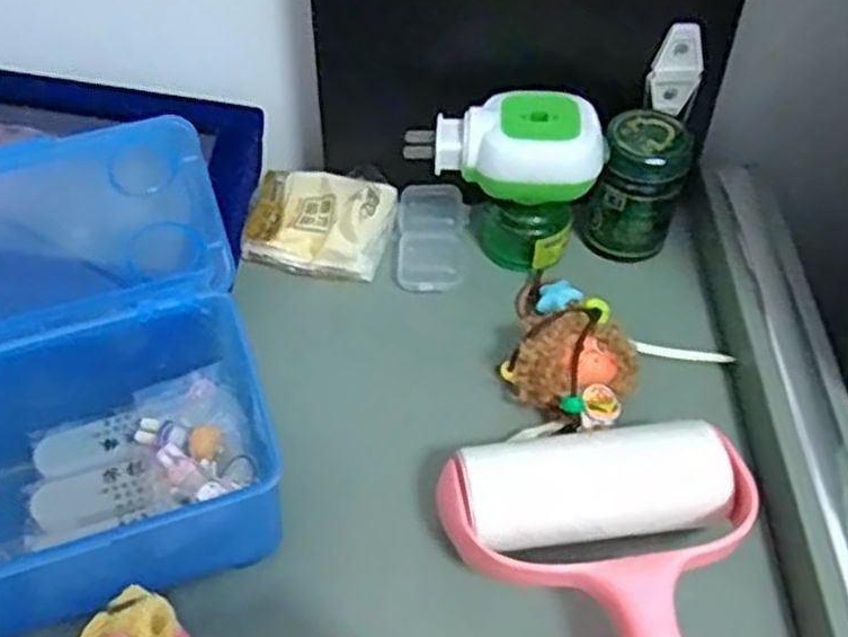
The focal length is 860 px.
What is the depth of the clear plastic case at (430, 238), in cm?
46.0
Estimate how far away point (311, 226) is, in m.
0.445
